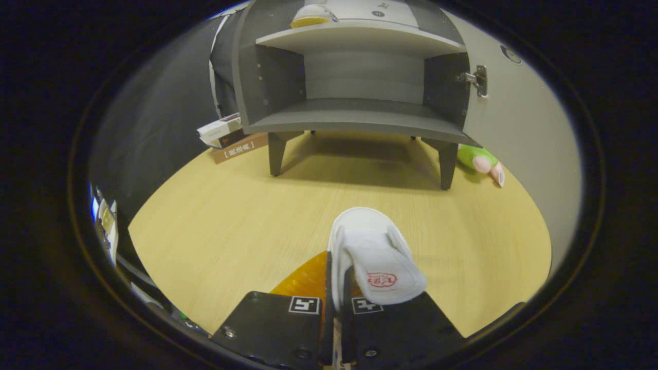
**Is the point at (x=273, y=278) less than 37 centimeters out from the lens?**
Yep

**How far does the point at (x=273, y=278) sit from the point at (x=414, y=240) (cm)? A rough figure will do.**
roughly 18 centimeters

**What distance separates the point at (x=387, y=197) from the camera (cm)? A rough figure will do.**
It's roughly 27 centimeters from the lens.

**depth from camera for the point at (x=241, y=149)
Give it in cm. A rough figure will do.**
About 43 centimeters.

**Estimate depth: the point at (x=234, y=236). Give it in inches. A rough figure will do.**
8 inches or so.

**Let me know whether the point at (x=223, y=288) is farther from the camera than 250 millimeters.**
Nope

